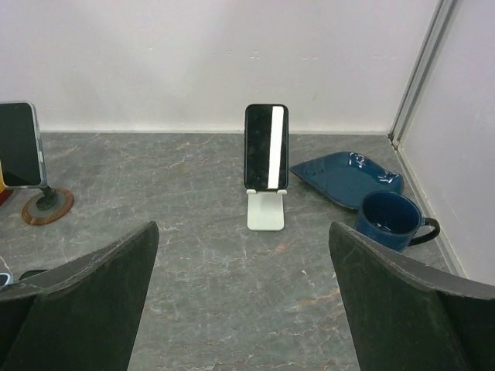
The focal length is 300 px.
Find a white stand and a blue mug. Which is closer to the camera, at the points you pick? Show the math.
White stand: at (265, 205), depth ≈ 57.2 cm
Blue mug: at (390, 219), depth ≈ 50.5 cm
Depths: 50.5 < 57.2
Closer to the camera: blue mug
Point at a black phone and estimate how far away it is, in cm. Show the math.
Pixel: (267, 120)
Edge pixels: (266, 104), (266, 190)
Span in the image = 190 - 104 = 86 px
True span ≈ 14.7 cm
Distance = focal length * true span / span in the image = 300 * 14.7 / 86 = 51.3 cm
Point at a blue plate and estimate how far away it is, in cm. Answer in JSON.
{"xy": [344, 175], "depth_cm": 60.9}
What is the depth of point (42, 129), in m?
0.806
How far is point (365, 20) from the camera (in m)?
0.600
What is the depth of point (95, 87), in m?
0.728
